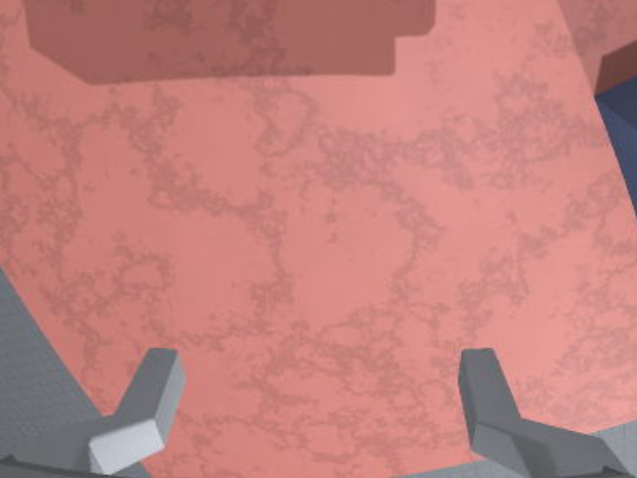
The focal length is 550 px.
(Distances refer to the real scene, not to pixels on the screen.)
How far is point (485, 223) from point (281, 227)?
=> roughly 11.3 cm
how far point (310, 228) from point (66, 406)
=> roughly 135.4 cm
checking depth order, point (66, 406) or point (414, 434) nearer the camera?
=> point (414, 434)
What distance is point (166, 44) from the camera at?
=> roughly 26.4 cm
Looking at this photo, what's the depth of point (306, 473)?
=> roughly 41.7 cm
